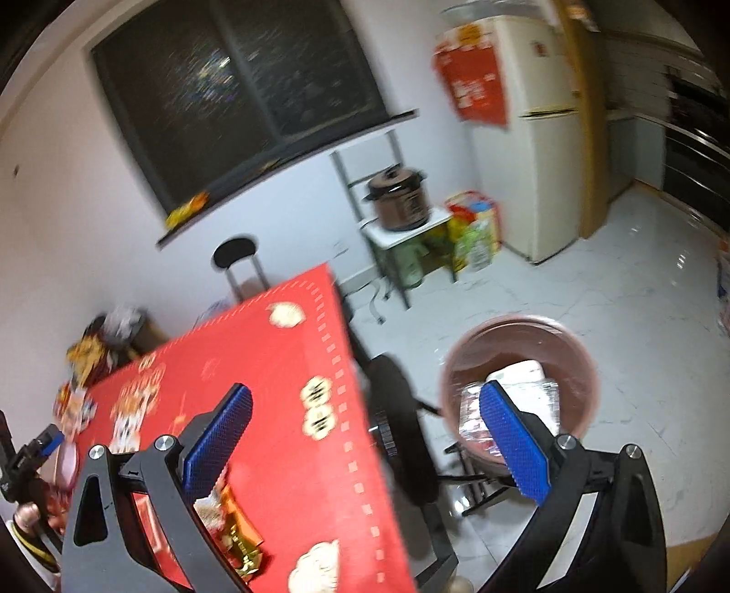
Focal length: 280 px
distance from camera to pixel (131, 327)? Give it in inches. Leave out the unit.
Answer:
43.3
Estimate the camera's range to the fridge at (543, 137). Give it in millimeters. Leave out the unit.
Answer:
934
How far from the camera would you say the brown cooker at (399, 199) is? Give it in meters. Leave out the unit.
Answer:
1.157
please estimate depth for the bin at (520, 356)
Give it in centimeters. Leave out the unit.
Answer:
47.1
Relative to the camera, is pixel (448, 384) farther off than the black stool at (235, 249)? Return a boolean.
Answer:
False
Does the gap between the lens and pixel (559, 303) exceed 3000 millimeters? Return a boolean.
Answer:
False
